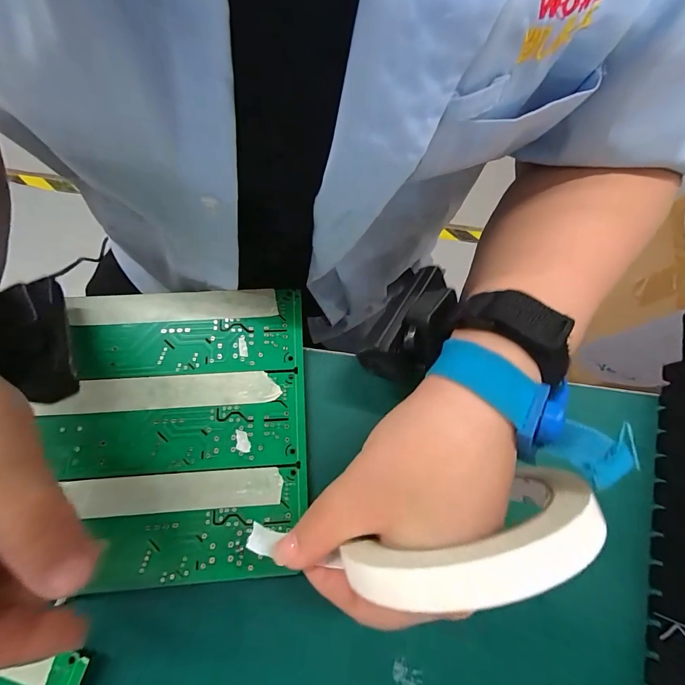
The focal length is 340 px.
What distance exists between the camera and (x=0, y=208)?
207mm

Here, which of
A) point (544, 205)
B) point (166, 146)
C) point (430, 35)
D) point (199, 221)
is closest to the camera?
point (430, 35)

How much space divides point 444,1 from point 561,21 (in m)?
0.05

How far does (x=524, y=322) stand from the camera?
0.14 metres

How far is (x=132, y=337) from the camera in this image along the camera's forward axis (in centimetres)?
22.0

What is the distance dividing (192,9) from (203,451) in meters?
0.21

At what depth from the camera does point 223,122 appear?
0.470 feet

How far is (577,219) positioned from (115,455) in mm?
299

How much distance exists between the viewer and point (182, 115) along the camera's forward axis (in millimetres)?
137

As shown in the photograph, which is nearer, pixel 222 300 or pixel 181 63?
pixel 181 63

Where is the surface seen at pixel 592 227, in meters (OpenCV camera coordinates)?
(0.136, -0.063, 0.189)

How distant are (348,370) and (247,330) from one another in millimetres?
72

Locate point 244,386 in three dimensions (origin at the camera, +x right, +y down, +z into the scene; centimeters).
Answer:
(-6.3, 2.9, 21.9)

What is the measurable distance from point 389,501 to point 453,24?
165 millimetres

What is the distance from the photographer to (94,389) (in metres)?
0.21

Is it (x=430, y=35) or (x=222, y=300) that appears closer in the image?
(x=430, y=35)

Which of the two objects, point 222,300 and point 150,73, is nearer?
point 150,73

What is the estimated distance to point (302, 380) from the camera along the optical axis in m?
0.22

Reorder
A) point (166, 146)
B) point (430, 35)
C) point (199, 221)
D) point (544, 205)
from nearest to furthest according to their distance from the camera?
point (430, 35)
point (166, 146)
point (199, 221)
point (544, 205)

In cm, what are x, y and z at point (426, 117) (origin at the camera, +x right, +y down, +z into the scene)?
(3.1, -8.5, 12.8)

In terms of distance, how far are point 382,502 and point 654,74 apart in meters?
0.22

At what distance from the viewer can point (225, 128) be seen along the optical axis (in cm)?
14.5

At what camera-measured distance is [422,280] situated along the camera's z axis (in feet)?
0.66
